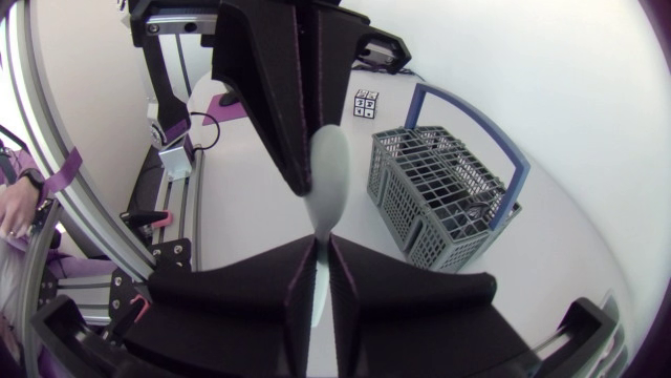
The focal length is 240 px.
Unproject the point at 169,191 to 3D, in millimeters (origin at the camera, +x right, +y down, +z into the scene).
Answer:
(-304, 28, 391)

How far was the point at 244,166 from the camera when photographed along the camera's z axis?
0.50 m

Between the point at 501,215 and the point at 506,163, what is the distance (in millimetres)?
437

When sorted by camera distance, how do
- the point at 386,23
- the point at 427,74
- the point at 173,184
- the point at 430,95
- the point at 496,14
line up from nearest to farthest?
the point at 173,184 < the point at 496,14 < the point at 430,95 < the point at 427,74 < the point at 386,23

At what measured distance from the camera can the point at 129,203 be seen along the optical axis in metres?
1.42

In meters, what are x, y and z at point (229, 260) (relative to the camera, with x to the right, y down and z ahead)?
(-0.150, 0.130, 0.332)

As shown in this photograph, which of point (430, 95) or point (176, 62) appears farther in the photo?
point (176, 62)

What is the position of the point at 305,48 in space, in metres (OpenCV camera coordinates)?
(-0.009, -0.058, 0.096)

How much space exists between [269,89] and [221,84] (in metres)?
1.04

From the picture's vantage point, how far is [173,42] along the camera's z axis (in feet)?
6.74

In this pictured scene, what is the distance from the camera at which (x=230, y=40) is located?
9.4cm

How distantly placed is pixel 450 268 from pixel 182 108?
0.52 meters

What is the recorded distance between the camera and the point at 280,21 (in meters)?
0.08

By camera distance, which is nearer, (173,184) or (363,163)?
(173,184)

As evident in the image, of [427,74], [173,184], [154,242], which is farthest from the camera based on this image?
[427,74]

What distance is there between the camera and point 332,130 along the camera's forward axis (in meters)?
0.08

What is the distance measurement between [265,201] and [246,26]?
374 mm

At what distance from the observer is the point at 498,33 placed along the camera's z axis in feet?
1.71

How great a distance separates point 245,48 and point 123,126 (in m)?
2.08

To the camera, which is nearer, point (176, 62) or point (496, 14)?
point (496, 14)

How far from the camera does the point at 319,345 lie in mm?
242

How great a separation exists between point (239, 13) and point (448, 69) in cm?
97.9

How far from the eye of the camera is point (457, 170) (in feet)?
1.00
